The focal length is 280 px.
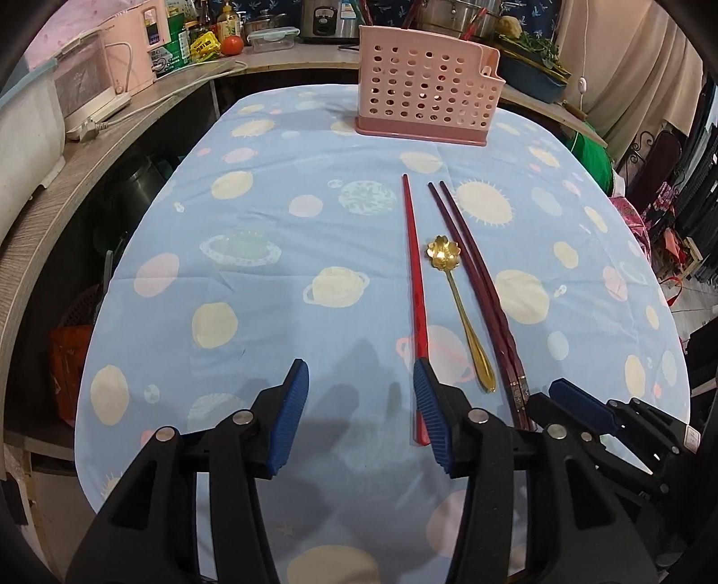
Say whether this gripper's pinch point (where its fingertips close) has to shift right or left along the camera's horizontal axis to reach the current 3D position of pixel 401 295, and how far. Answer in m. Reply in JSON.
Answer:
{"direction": "right", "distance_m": 0.029}

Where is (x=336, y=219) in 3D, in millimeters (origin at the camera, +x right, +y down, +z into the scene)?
(-19, -59, 223)

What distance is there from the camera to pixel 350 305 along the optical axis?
182 mm

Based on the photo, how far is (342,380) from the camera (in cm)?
15.6

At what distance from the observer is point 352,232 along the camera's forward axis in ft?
0.710

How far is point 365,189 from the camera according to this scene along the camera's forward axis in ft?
0.809

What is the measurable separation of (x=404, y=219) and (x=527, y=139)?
0.365 metres

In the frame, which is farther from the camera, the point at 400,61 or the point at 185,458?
the point at 400,61

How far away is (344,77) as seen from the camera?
18.89 inches

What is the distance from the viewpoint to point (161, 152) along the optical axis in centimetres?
44.0

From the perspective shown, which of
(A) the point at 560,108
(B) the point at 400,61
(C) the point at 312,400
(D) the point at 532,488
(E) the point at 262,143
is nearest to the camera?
(D) the point at 532,488

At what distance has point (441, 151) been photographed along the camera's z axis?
297 mm

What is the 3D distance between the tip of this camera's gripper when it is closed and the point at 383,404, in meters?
0.039

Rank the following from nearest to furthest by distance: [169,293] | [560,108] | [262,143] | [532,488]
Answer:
1. [532,488]
2. [169,293]
3. [262,143]
4. [560,108]

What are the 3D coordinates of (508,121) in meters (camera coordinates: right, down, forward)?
(0.293, -0.334, 0.410)

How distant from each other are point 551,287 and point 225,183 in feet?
1.083

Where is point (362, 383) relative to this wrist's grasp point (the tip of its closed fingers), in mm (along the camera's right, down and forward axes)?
(2, 20, 25)

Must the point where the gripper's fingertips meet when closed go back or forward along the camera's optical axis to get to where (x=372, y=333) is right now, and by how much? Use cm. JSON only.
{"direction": "forward", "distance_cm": 4.2}

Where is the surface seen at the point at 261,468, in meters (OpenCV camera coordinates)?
(-0.027, 0.049, 0.062)

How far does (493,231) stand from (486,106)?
0.651 ft

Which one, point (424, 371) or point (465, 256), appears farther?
point (465, 256)

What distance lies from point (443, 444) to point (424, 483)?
81 millimetres

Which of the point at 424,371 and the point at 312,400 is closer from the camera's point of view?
the point at 424,371

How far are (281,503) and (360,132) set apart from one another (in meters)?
0.377

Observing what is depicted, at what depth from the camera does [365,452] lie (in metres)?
0.135

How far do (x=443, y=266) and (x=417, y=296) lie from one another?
37 millimetres

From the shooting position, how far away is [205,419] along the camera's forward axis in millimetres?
135
